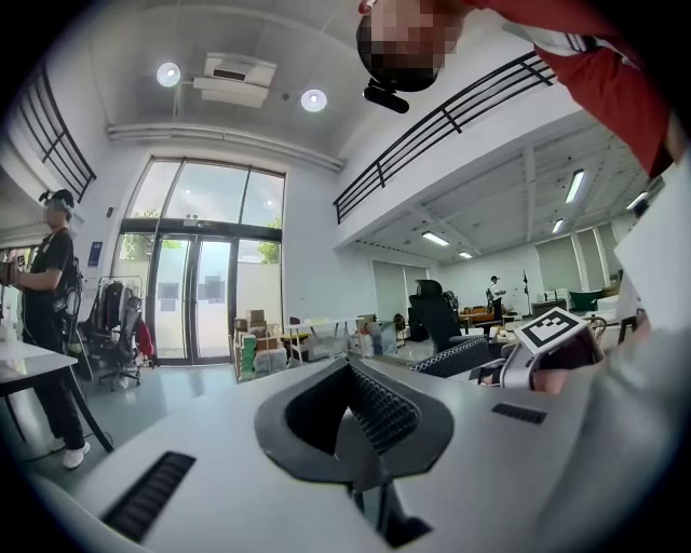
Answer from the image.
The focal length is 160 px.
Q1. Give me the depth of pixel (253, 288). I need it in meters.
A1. 3.07 m

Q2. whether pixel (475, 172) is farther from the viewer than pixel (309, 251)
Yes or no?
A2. no

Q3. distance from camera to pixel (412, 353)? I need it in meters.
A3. 3.55 m

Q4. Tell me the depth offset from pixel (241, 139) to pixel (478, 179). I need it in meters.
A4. -0.83 m

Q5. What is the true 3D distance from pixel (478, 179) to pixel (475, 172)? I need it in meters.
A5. 0.25 m

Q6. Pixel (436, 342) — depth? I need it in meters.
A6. 1.15 m

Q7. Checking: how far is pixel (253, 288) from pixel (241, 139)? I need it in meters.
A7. 3.58 m

